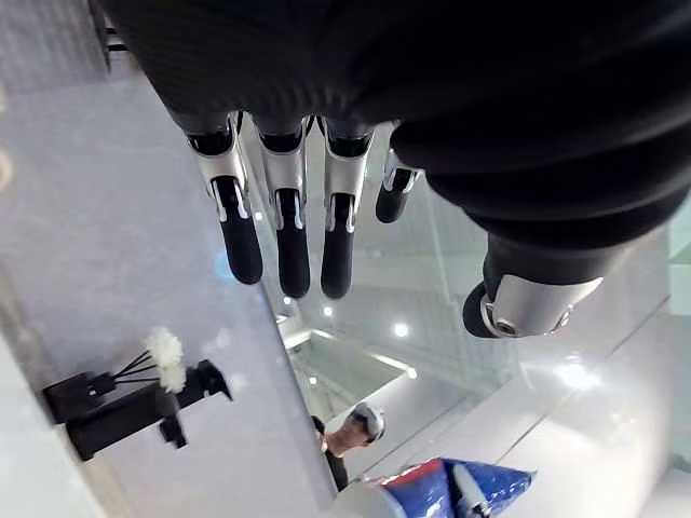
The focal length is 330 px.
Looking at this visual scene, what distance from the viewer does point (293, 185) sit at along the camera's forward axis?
132mm

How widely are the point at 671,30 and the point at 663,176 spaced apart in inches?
0.76

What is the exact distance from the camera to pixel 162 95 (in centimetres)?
7.2

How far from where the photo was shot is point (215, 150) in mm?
106

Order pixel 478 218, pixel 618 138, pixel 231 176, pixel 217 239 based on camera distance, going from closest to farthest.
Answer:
pixel 618 138, pixel 478 218, pixel 231 176, pixel 217 239

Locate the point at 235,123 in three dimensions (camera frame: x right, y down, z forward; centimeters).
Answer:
(-3.9, -4.8, 10.8)

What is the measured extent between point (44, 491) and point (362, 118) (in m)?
0.43

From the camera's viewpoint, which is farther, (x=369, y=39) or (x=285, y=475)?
(x=285, y=475)

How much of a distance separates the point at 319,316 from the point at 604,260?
0.57 m

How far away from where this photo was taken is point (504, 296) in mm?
117

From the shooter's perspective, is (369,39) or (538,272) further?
(538,272)

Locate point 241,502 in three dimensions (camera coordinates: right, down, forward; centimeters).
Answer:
(-17.2, 35.8, 50.1)

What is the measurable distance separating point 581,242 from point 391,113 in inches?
1.72

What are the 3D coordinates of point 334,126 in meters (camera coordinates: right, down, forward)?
(-0.006, -0.046, 0.106)

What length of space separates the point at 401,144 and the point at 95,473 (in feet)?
1.79

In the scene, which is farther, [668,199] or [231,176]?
[231,176]

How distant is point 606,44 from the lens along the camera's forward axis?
39 mm

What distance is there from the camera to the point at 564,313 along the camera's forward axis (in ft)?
0.41

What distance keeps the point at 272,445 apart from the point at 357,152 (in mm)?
539

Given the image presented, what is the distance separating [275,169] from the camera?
122 millimetres

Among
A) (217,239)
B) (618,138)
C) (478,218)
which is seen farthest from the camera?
(217,239)

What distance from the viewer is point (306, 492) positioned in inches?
22.15

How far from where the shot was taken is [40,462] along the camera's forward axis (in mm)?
305
